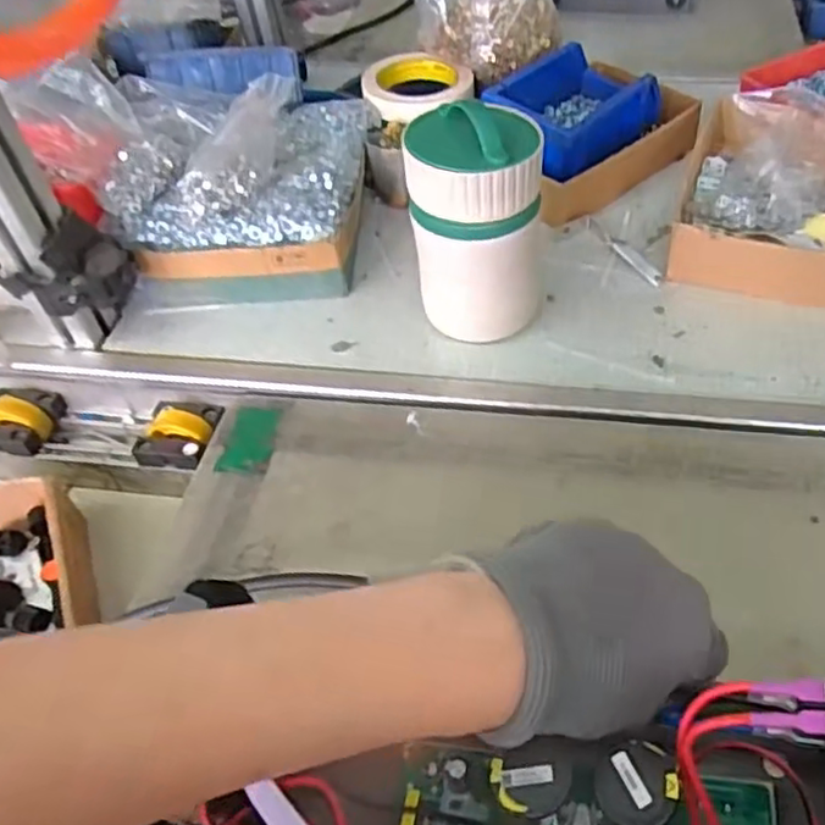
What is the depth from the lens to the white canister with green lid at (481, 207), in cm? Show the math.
Opposite edges: (472, 98), (472, 343)
True size parallel to the image plane ≈ 17.9 cm
Apparent size = 343 − 98 = 245 px
Focal length ≈ 770 px
Distance from the camera = focal length × true size / apparent size = 770 × 17.9 / 245 = 56.3 cm
